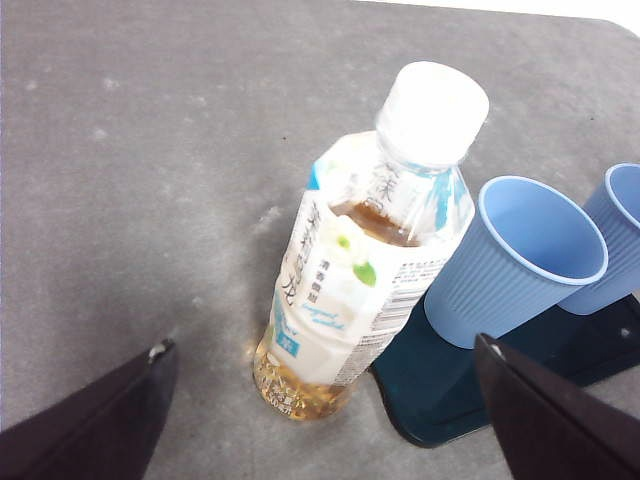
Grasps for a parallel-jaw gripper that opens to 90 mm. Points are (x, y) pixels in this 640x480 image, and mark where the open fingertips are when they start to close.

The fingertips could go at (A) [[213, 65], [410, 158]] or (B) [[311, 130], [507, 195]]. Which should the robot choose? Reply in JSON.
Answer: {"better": "B", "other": "finger_hits_object"}

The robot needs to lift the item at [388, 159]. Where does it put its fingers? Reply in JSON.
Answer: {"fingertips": [[315, 129], [503, 203]]}

